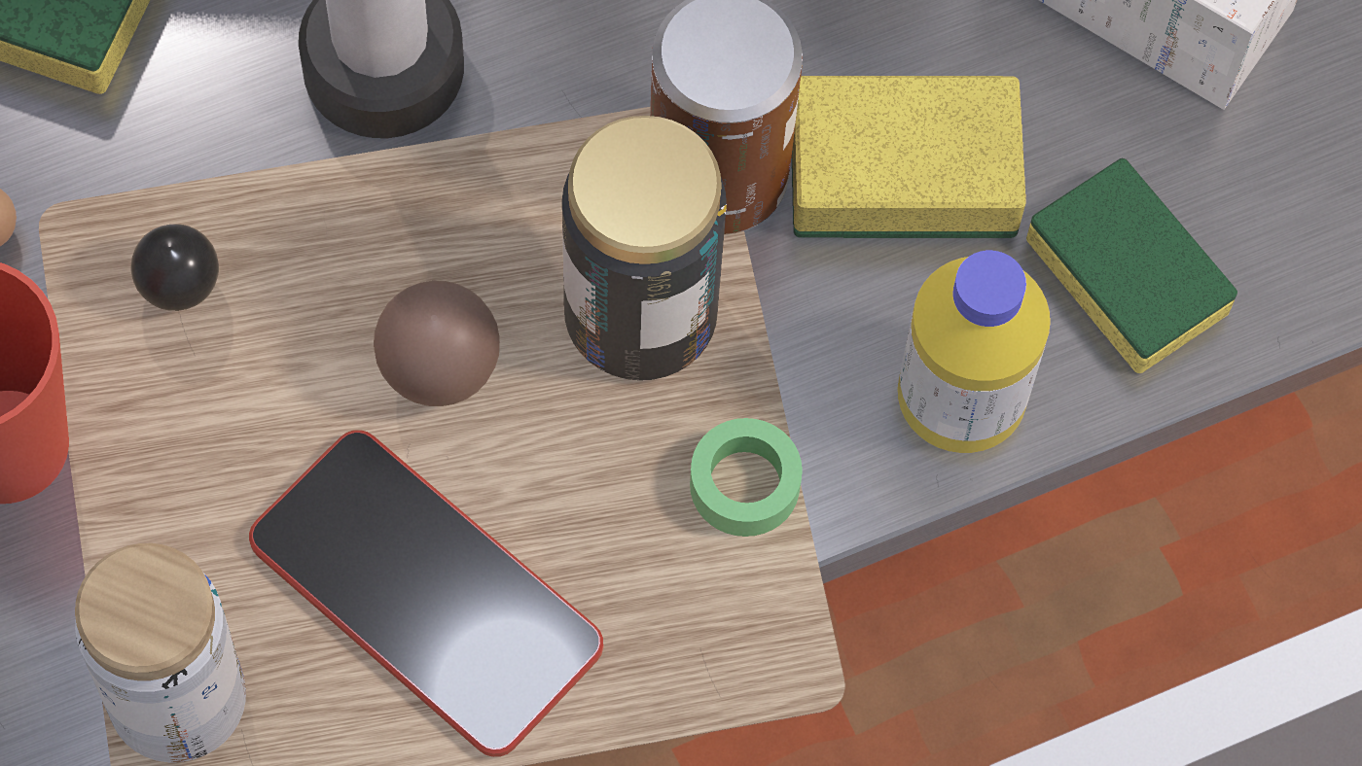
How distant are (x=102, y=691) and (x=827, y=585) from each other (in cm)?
112.0

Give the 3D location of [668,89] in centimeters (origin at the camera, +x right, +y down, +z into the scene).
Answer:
(-0.5, -12.8, 147.4)

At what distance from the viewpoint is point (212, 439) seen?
153.3 centimetres

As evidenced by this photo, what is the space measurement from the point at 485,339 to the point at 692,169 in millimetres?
136

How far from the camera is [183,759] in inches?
57.69

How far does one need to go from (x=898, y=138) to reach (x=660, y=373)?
15.6 centimetres

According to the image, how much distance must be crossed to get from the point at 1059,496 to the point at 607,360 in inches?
40.27

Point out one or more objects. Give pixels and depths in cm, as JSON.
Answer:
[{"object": "jar", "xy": [160, 652], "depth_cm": 136.1}]

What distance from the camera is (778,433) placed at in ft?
4.99

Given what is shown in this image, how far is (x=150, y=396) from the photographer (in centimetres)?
154.1

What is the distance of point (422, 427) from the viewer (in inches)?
60.56

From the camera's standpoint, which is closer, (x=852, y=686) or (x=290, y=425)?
(x=290, y=425)

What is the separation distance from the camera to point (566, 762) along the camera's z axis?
241.1 centimetres

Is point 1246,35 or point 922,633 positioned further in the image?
point 922,633

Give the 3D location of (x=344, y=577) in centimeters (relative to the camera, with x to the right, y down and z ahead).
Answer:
(-14.9, 8.6, 150.0)

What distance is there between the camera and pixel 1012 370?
1462mm

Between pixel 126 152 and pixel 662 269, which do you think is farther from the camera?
pixel 126 152

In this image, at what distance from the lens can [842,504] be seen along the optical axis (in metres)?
1.53
